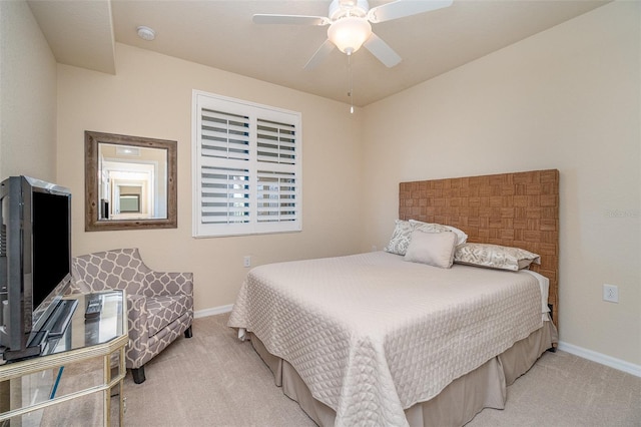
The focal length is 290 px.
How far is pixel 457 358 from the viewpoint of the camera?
1.52m

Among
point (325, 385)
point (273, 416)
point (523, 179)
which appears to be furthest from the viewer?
point (523, 179)

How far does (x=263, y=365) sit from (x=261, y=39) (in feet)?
8.90

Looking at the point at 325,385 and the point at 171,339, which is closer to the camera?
the point at 325,385

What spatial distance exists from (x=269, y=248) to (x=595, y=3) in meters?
3.59

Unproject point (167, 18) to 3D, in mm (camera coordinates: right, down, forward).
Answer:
(-1217, -1552, 2332)

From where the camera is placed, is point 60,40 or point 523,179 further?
point 523,179

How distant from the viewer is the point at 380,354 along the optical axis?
1223mm

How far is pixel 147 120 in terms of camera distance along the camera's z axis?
9.29 feet

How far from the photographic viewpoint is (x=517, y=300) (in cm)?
195

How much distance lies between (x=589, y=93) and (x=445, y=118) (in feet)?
3.97

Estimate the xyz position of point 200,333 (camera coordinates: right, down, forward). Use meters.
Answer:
(-1.10, 1.10, 2.70)

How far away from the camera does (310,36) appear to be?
8.36 feet

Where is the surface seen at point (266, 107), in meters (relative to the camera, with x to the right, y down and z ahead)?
(-0.64, -1.27, 3.51)

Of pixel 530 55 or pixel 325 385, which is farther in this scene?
pixel 530 55

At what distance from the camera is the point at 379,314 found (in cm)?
141

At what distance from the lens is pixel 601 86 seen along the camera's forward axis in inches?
86.9

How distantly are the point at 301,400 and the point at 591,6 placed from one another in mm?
3419

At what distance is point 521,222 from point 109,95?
12.6ft

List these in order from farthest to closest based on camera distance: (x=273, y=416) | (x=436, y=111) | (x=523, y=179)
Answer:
1. (x=436, y=111)
2. (x=523, y=179)
3. (x=273, y=416)

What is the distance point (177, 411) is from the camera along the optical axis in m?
1.69

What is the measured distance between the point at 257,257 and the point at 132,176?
153 centimetres

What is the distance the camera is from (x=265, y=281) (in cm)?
212
